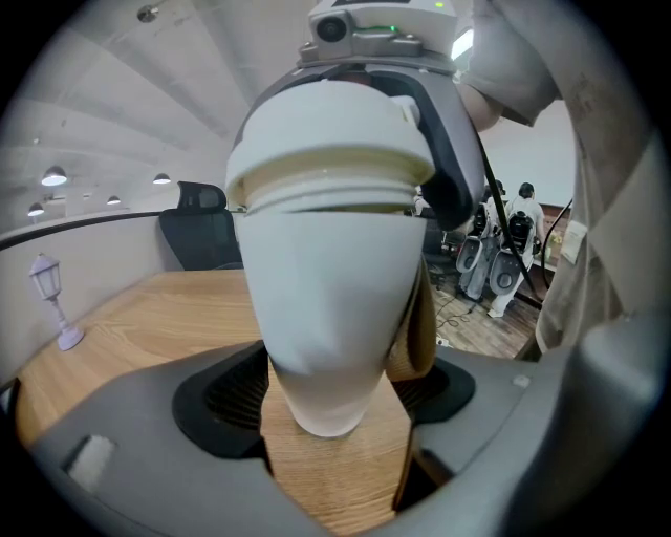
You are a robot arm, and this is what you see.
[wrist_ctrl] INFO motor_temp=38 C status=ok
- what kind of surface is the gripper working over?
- It's a table top with a light wood grain finish.
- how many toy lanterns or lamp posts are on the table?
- There is one small lamp post on the table.
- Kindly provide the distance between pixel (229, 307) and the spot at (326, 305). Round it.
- 33cm
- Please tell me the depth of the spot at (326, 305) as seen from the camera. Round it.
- 4cm
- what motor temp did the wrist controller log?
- 38 C
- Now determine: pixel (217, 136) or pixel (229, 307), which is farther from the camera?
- pixel (217, 136)
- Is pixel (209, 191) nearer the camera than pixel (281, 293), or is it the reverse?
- pixel (281, 293)
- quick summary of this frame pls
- A gripper is around a white cup with a white lid over a wooden table, with a small lavender lamp post to the left and people in the background of an indoor room.
